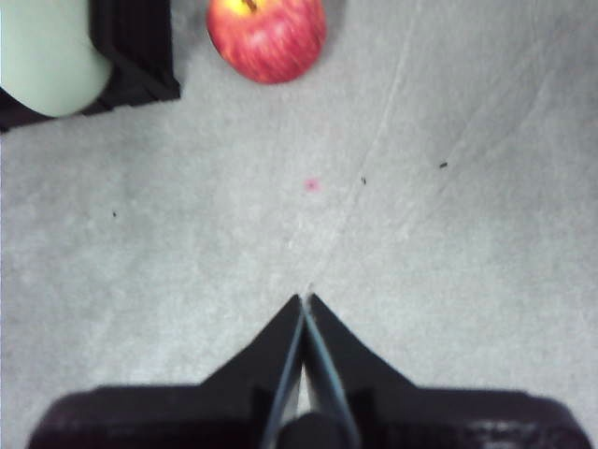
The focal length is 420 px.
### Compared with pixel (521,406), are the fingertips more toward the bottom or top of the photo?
top

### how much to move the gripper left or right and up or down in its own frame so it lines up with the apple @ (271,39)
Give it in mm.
21 mm to the left and 84 mm up

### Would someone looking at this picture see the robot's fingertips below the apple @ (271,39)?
yes

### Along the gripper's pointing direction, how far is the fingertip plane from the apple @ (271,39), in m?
0.166 m

